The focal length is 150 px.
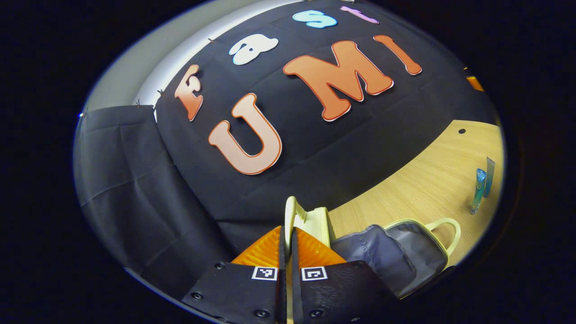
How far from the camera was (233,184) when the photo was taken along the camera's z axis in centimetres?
67.7

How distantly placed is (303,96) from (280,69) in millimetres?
171

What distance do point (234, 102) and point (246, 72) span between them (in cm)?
17.0

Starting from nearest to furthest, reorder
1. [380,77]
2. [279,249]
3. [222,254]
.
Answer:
[279,249]
[380,77]
[222,254]

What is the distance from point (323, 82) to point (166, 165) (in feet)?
3.08

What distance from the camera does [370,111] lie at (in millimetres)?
497

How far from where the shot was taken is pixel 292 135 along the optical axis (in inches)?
22.28

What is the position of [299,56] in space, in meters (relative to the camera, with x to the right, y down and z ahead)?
(0.048, -0.508, 0.439)

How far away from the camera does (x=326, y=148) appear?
0.57m

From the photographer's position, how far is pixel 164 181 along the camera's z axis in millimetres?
575

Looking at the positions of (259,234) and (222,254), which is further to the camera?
(259,234)

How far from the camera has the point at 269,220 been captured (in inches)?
29.15

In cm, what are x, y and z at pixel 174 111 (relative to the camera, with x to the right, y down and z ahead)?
(-69.0, -36.9, 62.2)

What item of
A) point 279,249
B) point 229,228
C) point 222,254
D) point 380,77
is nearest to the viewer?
point 279,249

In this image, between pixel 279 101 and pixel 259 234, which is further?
pixel 259 234

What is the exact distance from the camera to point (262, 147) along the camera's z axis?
1.984 ft

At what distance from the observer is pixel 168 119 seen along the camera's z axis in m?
0.64

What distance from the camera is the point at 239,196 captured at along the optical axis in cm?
69.5

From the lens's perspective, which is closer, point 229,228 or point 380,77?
point 380,77

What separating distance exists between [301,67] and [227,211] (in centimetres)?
89.0

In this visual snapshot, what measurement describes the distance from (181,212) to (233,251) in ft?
1.30

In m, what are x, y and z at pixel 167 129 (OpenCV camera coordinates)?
(-0.770, -0.255, 0.658)

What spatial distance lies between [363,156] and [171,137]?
3.531ft
